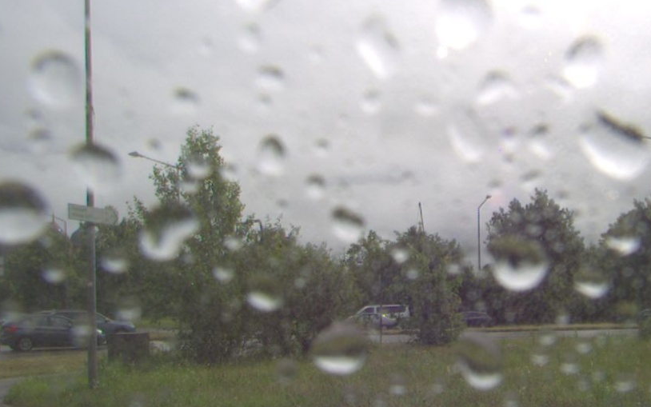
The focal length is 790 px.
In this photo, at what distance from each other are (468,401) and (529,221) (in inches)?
2131

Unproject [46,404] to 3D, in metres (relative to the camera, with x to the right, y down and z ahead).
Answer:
(-4.31, 3.02, 12.39)

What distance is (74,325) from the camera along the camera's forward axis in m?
35.4

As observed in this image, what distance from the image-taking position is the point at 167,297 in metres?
19.6

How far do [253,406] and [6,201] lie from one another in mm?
44971

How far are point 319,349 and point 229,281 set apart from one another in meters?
3.74

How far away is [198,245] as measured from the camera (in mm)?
20536

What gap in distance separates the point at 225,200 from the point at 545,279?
183 ft

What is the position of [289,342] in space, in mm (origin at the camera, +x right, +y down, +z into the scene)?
(-912, 3407, 19935)

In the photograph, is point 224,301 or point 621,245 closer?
point 224,301

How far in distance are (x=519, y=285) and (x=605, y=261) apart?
38.7 feet

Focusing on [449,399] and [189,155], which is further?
[189,155]

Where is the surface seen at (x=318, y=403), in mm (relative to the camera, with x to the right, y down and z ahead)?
(-91, 2516, 10131)

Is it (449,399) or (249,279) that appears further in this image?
(249,279)

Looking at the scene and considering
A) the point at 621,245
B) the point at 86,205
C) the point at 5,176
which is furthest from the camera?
the point at 621,245

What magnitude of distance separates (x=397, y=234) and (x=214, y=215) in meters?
43.0

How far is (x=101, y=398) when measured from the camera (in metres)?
11.7

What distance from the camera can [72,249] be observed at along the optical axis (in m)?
76.3

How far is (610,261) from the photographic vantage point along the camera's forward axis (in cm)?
7666

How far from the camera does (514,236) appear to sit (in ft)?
214

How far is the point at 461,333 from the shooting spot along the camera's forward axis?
88.1 feet

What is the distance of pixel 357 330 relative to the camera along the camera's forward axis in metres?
20.8

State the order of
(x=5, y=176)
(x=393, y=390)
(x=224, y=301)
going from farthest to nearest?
1. (x=5, y=176)
2. (x=224, y=301)
3. (x=393, y=390)
